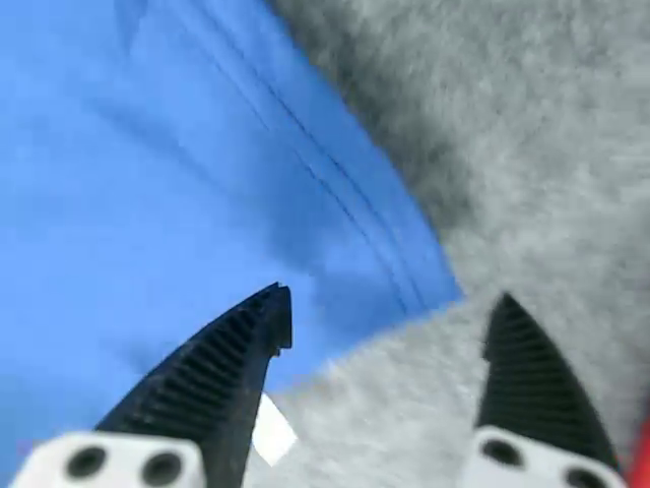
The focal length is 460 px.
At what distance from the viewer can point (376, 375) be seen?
162mm

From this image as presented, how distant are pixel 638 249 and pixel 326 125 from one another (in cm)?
9.8

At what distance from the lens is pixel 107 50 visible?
4.98 inches

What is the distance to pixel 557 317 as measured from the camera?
14.6 centimetres

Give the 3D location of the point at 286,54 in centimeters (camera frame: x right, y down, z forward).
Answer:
(-0.8, -4.8, 12.1)

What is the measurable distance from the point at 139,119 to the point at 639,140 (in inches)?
5.43

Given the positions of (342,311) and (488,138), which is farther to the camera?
(342,311)

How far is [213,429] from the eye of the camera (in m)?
0.08

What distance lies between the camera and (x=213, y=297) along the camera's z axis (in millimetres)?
155

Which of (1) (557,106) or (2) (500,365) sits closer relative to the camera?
(2) (500,365)

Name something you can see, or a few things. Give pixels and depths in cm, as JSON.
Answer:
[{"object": "small white tag", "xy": [275, 432], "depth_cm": 17.6}]

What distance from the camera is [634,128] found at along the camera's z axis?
122 millimetres

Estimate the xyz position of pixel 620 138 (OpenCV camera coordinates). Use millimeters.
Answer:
(81, -26, 124)

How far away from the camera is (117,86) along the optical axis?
0.13m

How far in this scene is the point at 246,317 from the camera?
0.386 feet

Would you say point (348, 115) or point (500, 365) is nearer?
point (500, 365)

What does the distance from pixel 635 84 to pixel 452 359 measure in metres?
0.10

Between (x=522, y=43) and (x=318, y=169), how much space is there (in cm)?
6.1
